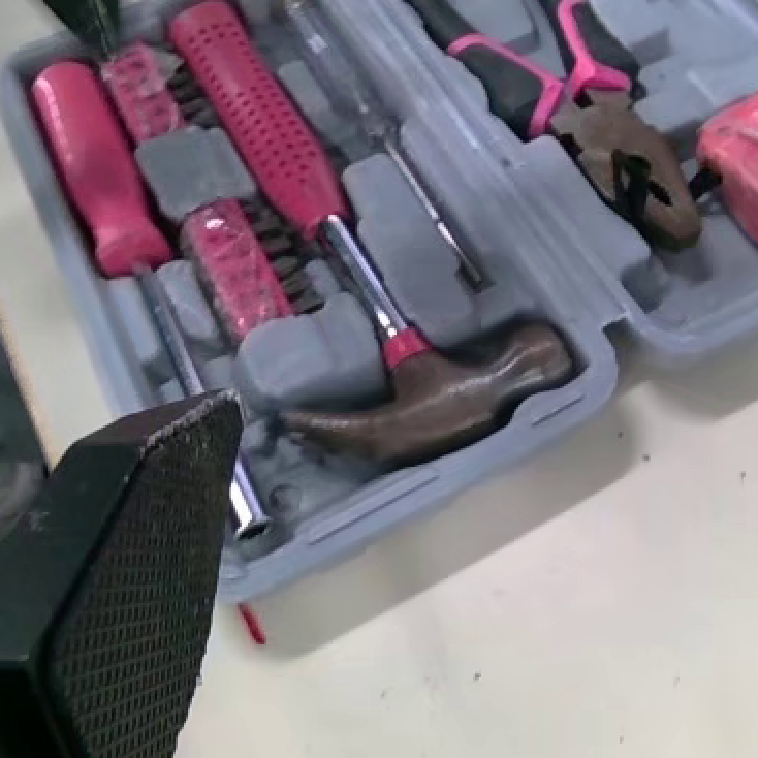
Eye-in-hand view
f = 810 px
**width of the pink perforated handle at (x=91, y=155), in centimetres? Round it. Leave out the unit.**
2

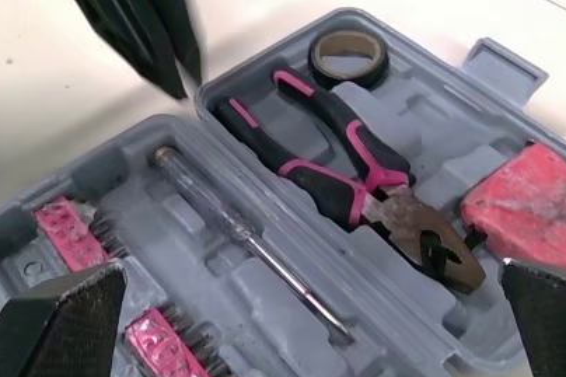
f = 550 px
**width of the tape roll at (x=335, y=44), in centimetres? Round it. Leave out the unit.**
4

